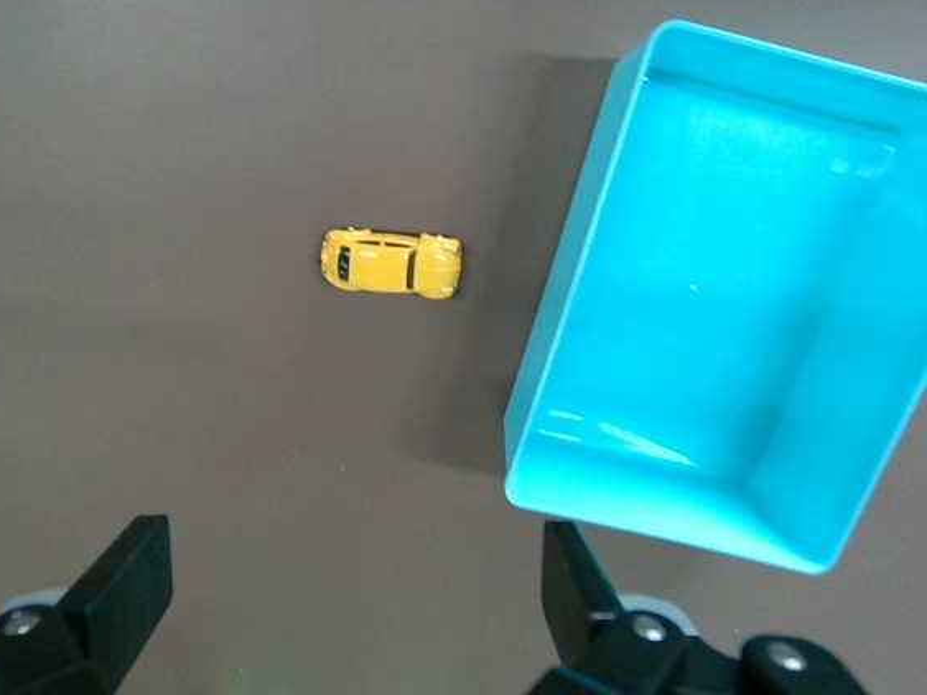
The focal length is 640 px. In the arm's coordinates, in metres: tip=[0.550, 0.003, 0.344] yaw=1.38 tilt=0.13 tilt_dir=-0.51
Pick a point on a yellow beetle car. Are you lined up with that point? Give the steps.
Yellow beetle car: at (361, 259)
Going straight down, the gripper lands at: (402, 280)
Gap right in the image: about -0.030 m
Gap up in the image: about 0.016 m
Image right, in the arm's axes = (cos(yaw), sin(yaw)) = (cos(1.38), sin(1.38)) = (0.190, 0.982)
Image up, in the arm's axes = (-sin(yaw), cos(yaw)) = (-0.982, 0.190)
Move = gap right * image right + gap up * image up = -0.030 * (0.190, 0.982) + 0.016 * (-0.982, 0.190) = (-0.021, -0.026) m
New position = tip + move = (0.550, 0.003) + (-0.021, -0.026) = (0.529, -0.023) m
Length of the move = sqrt((-0.021)^2 + (-0.026)^2) = 0.033 m
Lined up (within 0.02 m)? 0.033 >= 0.02, so no
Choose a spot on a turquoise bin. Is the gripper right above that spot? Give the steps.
Turquoise bin: at (723, 366)
Going straight down, the gripper lands at: (402, 280)
Gap right in the image: about 0.258 m
Gap up in the image: about -0.080 m
Image right, in the arm's axes = (cos(yaw), sin(yaw)) = (cos(1.38), sin(1.38)) = (0.190, 0.982)
Image up, in the arm's axes = (-sin(yaw), cos(yaw)) = (-0.982, 0.190)
Move = gap right * image right + gap up * image up = 0.258 * (0.190, 0.982) + (-0.080) * (-0.982, 0.190) = (0.128, 0.238) m
New position = tip + move = (0.550, 0.003) + (0.128, 0.238) = (0.678, 0.241) m
Length of the move = sqrt(0.128^2 + 0.238^2) = 0.270 m
Lined up (within 0.02 m)? 0.270 >= 0.02, so no
